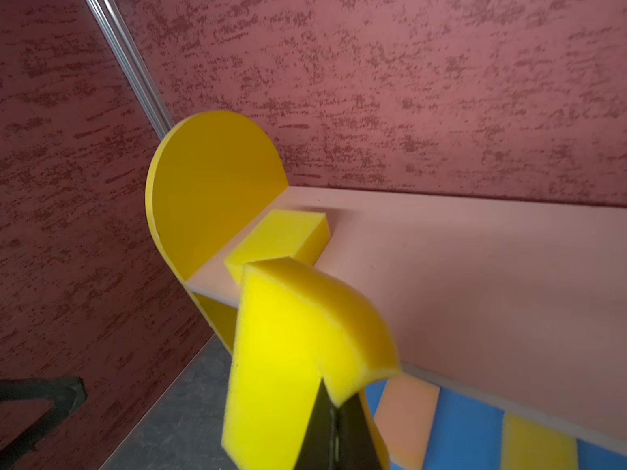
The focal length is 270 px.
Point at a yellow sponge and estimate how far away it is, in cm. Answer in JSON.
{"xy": [292, 234], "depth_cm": 26.6}
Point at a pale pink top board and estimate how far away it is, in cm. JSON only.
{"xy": [557, 306], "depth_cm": 18.9}
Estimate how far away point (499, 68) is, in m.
0.299
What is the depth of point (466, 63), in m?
0.309
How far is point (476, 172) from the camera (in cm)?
37.3
